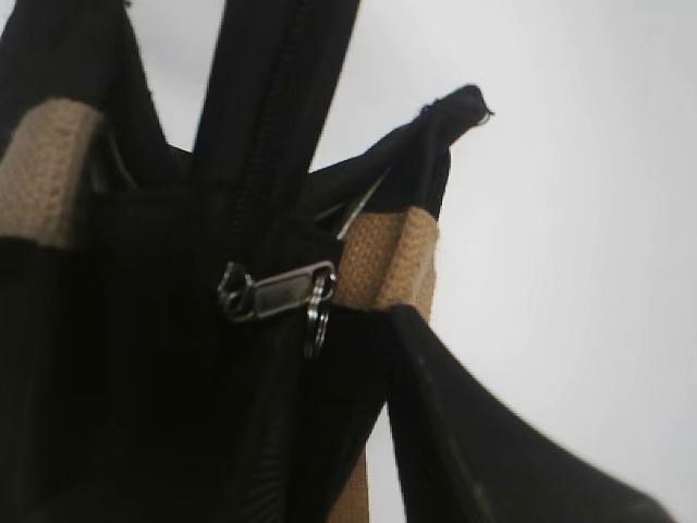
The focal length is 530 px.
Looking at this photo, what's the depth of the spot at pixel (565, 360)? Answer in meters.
0.361 meters
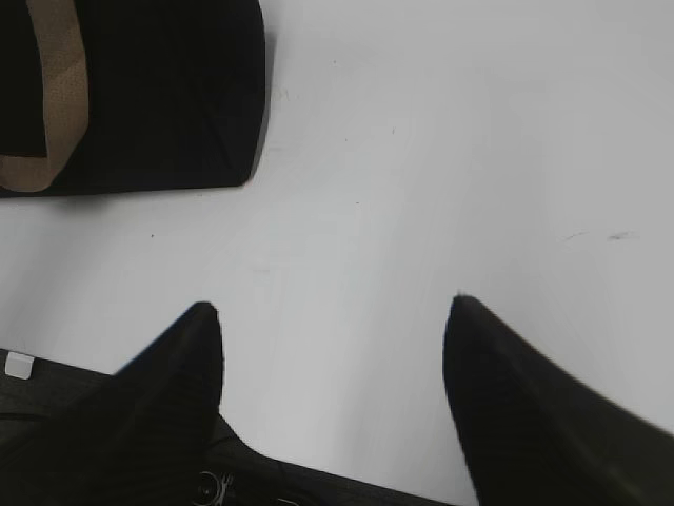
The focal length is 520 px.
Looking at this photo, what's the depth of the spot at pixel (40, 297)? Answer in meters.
0.373 meters
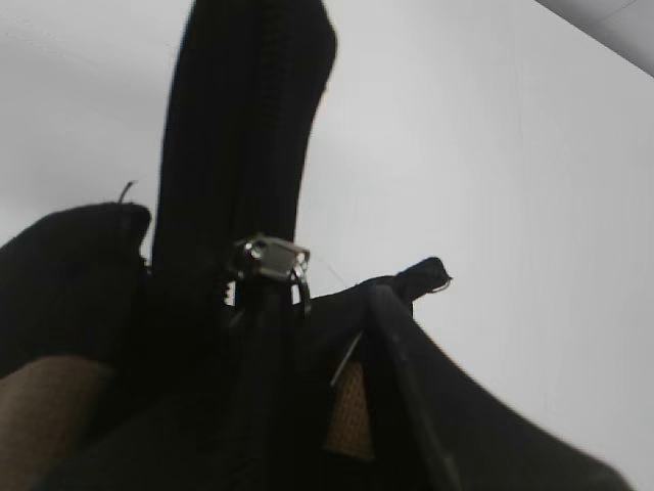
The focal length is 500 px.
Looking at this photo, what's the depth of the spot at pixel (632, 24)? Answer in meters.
0.665 meters
